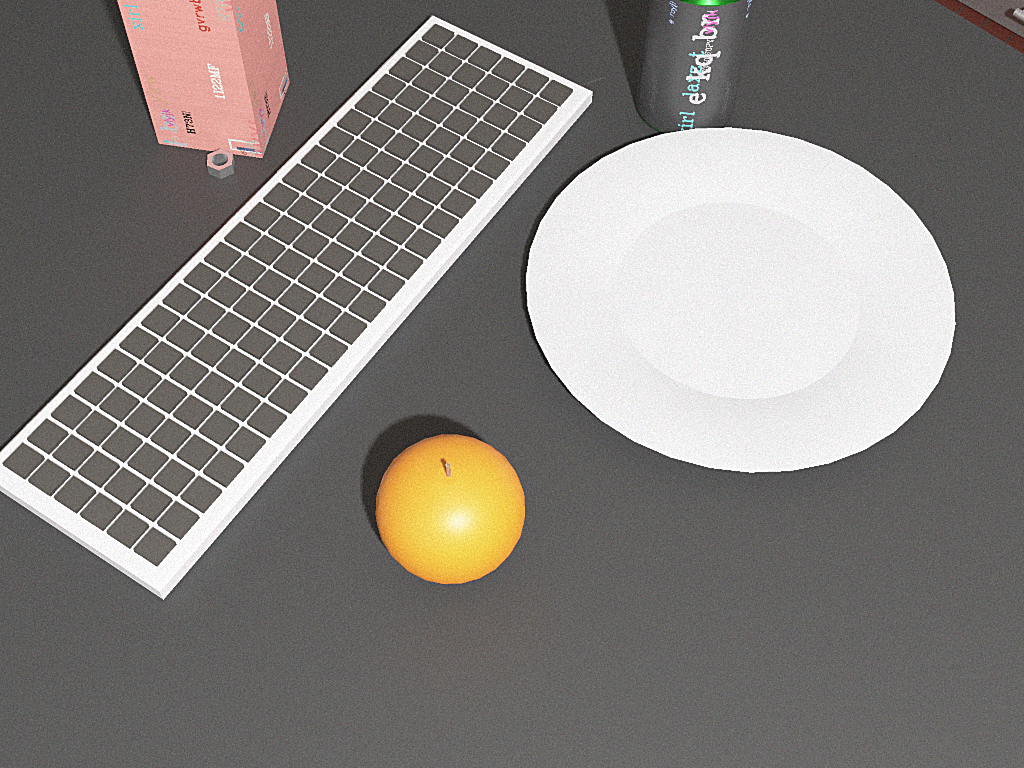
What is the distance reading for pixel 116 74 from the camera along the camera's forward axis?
3.189 feet

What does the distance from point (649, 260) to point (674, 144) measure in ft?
0.29

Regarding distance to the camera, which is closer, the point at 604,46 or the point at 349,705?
the point at 349,705

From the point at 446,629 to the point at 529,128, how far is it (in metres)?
0.34

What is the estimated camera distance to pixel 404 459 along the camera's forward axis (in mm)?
737

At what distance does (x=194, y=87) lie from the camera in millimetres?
886

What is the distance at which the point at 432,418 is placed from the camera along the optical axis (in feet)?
2.71

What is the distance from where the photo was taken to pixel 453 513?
0.71 meters

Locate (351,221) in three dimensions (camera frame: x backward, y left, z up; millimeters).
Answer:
(-886, 99, 101)

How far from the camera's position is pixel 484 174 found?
90.8 centimetres

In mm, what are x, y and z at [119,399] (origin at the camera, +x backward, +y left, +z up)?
(-811, 222, -9)

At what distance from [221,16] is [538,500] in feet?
1.10

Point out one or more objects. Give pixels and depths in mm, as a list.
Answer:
- keyboard (285, 305): 848 mm

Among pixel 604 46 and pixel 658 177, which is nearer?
pixel 658 177

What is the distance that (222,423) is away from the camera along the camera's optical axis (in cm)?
80.3

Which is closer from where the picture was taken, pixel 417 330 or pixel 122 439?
pixel 122 439

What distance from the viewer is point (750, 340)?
33.55 inches

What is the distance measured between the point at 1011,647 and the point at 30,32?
0.75m
